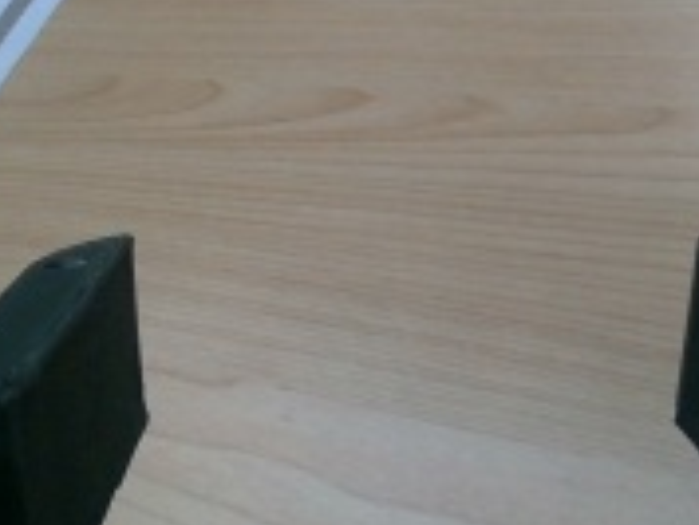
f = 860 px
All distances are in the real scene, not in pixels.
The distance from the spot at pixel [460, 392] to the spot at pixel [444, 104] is 88 mm.
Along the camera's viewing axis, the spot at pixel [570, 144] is 220 mm out.
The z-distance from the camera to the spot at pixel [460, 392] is 189 mm.
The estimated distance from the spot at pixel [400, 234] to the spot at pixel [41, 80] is 157 mm.
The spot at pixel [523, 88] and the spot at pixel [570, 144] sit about 25 mm from each other.
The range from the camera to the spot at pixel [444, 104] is 239 mm.
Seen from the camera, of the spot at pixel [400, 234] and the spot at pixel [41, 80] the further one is the spot at pixel [41, 80].
